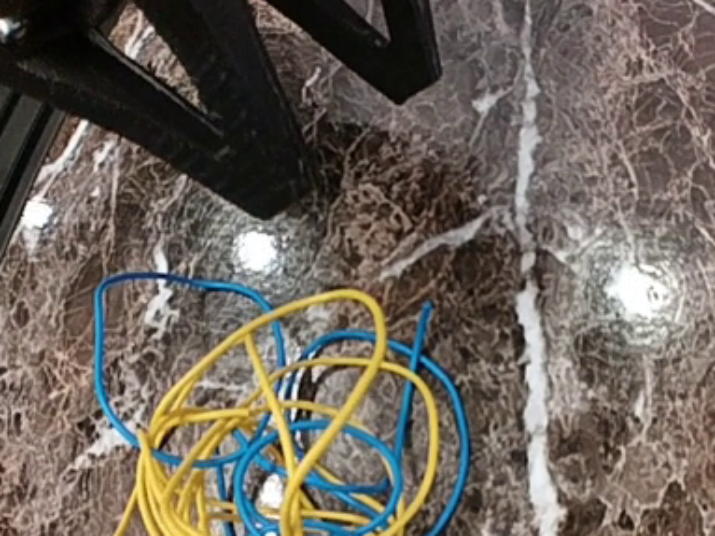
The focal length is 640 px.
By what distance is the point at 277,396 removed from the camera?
0.526 feet

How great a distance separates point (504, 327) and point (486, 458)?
0.112 ft

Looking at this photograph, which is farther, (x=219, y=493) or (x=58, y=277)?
(x=58, y=277)

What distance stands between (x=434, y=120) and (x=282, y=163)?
0.309ft

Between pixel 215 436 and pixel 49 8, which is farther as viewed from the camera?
pixel 215 436

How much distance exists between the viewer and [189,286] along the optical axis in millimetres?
194

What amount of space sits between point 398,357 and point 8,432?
5.44 inches

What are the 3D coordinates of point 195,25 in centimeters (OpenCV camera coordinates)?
(-2.6, -3.8, 9.5)

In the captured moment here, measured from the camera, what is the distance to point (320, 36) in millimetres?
157

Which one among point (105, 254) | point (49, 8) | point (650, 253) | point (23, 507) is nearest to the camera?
point (49, 8)

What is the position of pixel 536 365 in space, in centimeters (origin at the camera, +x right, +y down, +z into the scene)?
(4.5, 2.4, 15.5)

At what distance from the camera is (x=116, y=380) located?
18.8 cm

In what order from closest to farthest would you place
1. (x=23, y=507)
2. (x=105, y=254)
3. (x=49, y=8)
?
(x=49, y=8) → (x=23, y=507) → (x=105, y=254)

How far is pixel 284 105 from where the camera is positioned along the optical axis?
0.359 ft

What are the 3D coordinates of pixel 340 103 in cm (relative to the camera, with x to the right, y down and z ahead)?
(-0.6, -5.4, 20.7)

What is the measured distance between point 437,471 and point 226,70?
106mm

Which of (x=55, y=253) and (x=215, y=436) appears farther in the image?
(x=55, y=253)

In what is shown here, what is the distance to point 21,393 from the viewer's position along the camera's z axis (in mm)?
198

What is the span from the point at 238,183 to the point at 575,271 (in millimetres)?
94

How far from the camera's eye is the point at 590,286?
0.523 feet

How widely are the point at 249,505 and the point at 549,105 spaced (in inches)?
5.64

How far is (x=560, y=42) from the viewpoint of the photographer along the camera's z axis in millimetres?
194

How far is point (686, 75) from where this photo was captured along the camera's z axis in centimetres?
17.7
